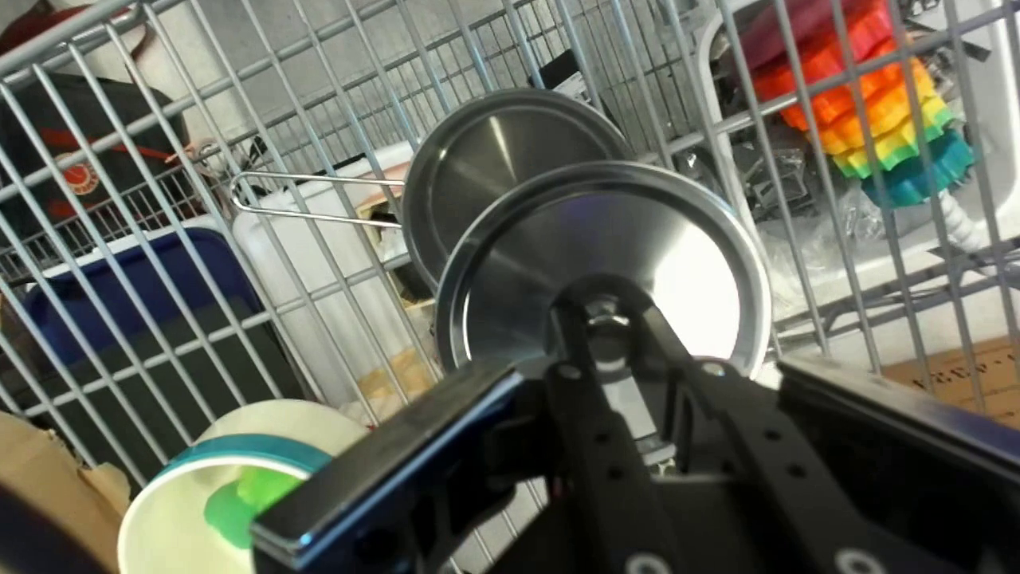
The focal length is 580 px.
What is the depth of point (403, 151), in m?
0.66
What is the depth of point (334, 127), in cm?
85.9
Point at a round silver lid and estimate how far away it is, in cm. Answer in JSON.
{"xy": [526, 132], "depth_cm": 24.6}
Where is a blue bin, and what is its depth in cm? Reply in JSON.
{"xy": [210, 244], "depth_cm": 69.2}
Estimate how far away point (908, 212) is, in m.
0.69
